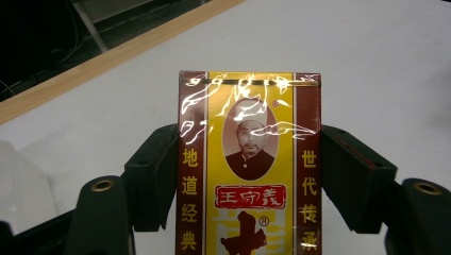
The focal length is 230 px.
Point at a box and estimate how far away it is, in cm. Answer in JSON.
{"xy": [249, 184], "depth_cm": 8.8}
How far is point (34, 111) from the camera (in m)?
0.294
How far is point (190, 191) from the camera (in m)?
0.088
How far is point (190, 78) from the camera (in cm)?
9.3
